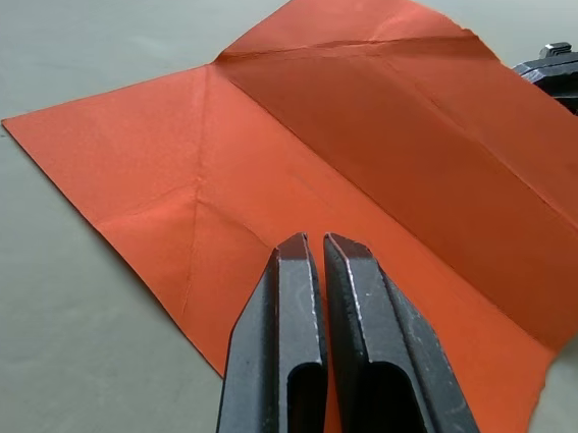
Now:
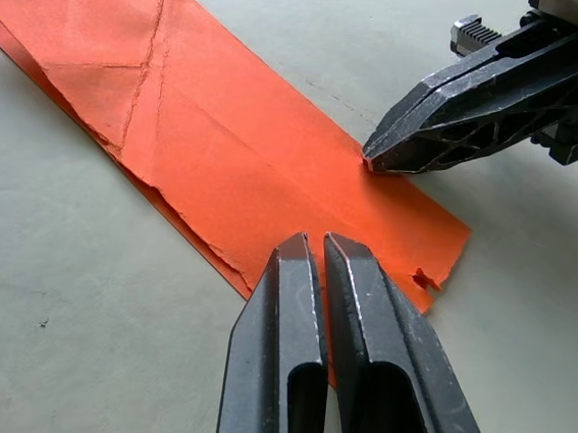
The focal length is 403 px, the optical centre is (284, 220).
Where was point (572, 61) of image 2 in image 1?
out of view
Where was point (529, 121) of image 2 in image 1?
moved
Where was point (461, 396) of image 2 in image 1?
on the gripper
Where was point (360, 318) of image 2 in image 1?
on the gripper
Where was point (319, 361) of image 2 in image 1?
on the gripper
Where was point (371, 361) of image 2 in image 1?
on the gripper
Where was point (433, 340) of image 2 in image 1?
on the gripper
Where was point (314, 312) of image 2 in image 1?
on the gripper
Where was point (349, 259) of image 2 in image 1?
on the gripper
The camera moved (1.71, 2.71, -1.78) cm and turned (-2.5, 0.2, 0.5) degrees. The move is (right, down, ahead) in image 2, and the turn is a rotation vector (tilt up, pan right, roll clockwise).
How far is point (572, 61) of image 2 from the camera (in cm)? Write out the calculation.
Match in image 1: out of view, so can't triangulate
Depth ≈ 11.3 cm
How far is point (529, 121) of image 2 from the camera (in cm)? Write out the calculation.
Match in image 1: it moved, so can't triangulate
Depth ≈ 11.8 cm
